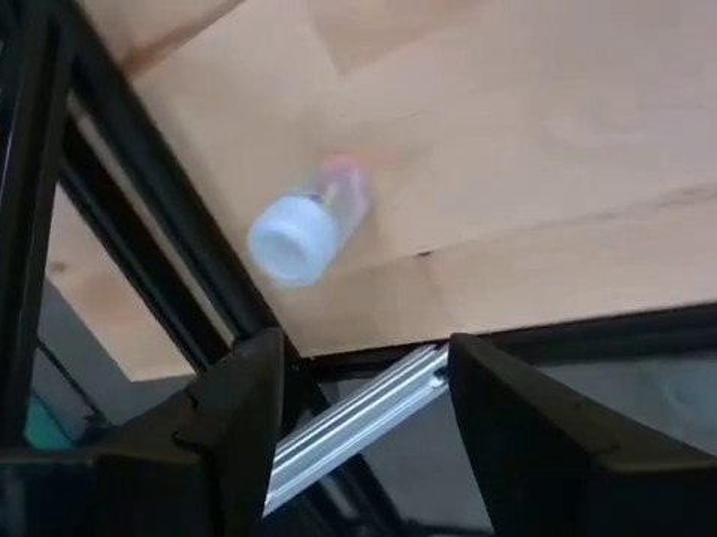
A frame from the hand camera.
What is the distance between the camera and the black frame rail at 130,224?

~28.5 cm.

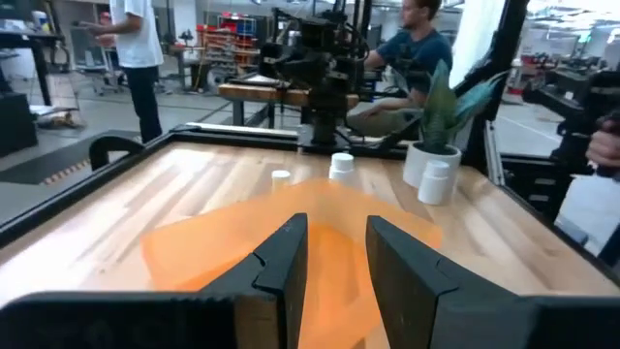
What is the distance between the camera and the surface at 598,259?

~41.7 cm.

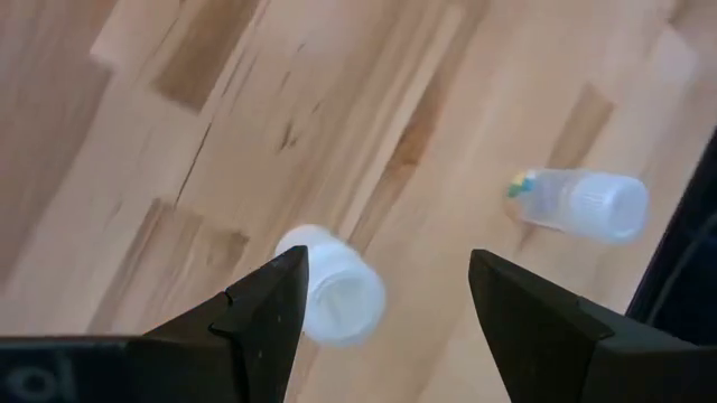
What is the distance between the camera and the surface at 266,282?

~8.2 cm.

